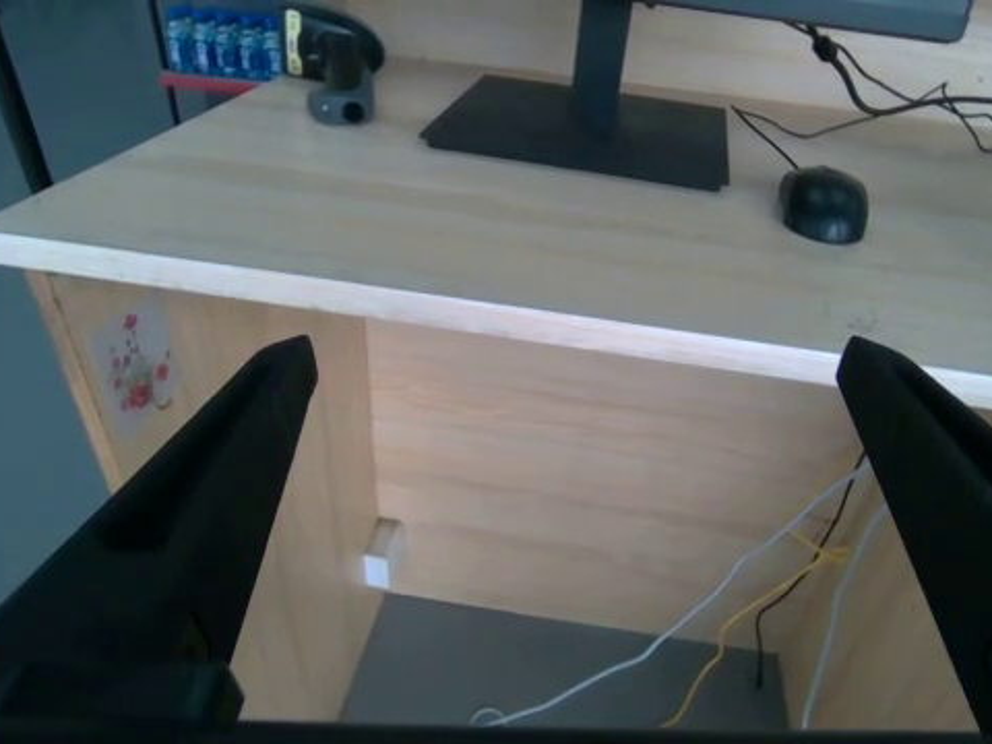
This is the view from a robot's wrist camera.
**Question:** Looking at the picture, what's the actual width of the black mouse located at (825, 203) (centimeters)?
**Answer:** I'd say 5.2 centimeters.

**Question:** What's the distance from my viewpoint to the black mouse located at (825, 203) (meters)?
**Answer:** Close to 0.421 meters.

